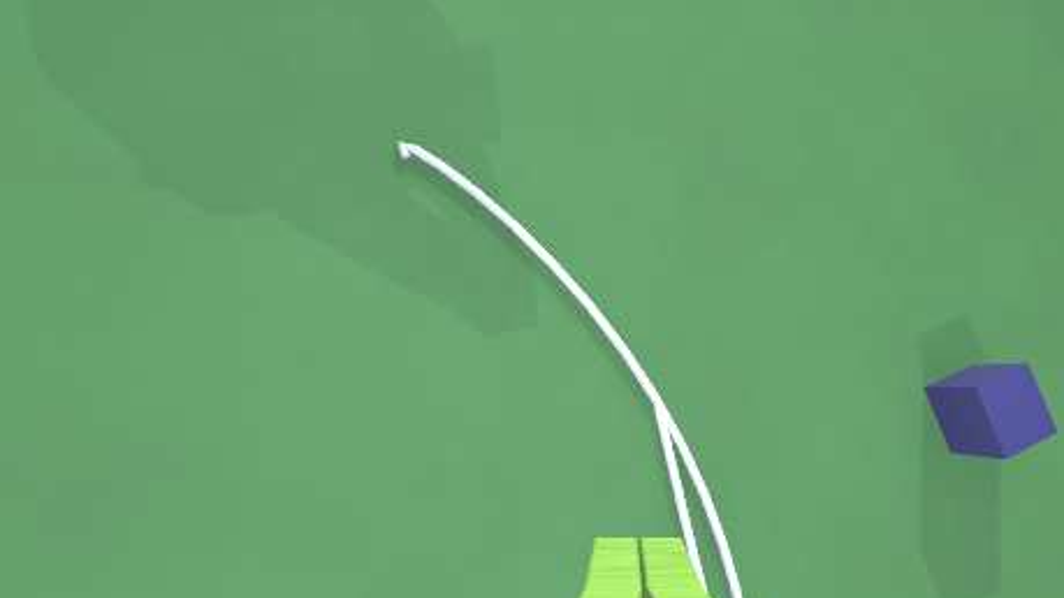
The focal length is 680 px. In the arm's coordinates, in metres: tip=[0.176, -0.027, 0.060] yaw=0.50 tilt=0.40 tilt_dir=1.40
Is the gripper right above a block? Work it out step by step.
Block: at (990, 411)
Where the gripper would land: (557, 506)
Offset right in the picture ≈ 0.165 m
Offset up in the picture ≈ 0.033 m
Picture right, in the arm's axes = (cos(yaw), sin(yaw)) = (cos(0.50), sin(0.50)) = (0.878, 0.479)
Picture up, in the arm's axes = (-sin(yaw), cos(yaw)) = (-0.479, 0.878)
Move = offset right × picture right + offset up × picture up = 0.165 × (0.878, 0.479) + 0.033 × (-0.479, 0.878) = (0.129, 0.108) m
Target = tip + move = (0.176, -0.027) + (0.129, 0.108) = (0.305, 0.081) m
Distance to move = √(0.129² + 0.108²) = 0.168 m
Lined up (within 0.02 m)? 0.168 ≥ 0.02, so no
